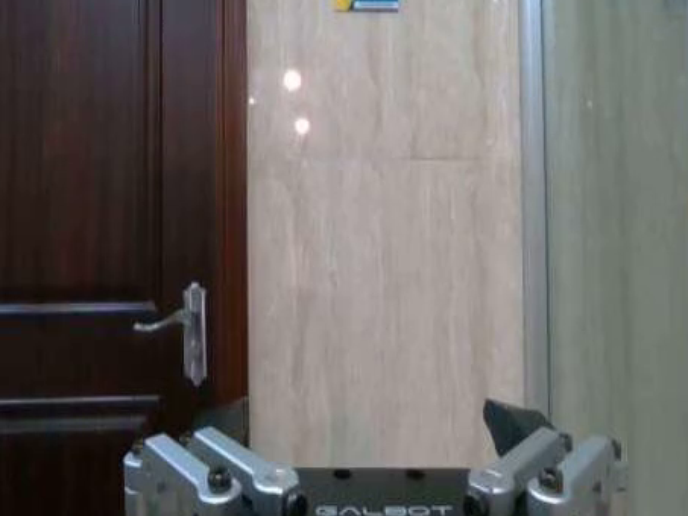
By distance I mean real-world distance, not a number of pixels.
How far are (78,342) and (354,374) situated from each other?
56.1cm

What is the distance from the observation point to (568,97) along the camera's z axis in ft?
2.97

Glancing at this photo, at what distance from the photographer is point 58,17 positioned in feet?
3.29

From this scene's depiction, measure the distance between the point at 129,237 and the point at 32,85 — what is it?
30.5cm

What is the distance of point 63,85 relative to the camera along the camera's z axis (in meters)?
1.00

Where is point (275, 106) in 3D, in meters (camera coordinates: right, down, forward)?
(-0.129, -0.213, 0.925)

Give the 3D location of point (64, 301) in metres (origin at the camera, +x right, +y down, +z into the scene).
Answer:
(-0.565, 0.065, 0.992)

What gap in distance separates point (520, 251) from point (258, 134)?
1.707 ft

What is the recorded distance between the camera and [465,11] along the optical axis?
0.95 meters

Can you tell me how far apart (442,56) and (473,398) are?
1.603 ft

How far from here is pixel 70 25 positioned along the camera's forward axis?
1.00 metres

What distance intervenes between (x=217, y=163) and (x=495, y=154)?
52.2 cm

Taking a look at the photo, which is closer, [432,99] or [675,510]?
[675,510]

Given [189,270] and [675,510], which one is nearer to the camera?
[675,510]

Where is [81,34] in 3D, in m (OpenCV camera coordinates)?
(-0.540, -0.345, 1.004)

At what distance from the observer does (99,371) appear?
3.256 feet

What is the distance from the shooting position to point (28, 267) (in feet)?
3.25

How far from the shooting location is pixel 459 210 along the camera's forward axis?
93.8cm

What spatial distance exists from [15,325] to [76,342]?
0.403ft

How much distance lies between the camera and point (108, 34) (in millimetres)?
1007

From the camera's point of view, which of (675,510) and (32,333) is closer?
(675,510)
